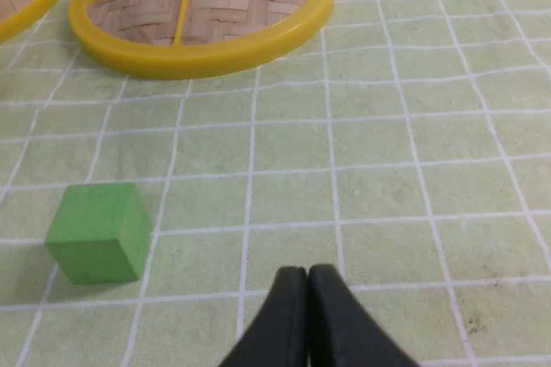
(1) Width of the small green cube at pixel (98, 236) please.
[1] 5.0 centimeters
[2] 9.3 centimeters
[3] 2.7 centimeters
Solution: [1] 5.0 centimeters
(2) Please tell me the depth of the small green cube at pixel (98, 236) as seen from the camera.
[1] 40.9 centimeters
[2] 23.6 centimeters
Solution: [2] 23.6 centimeters
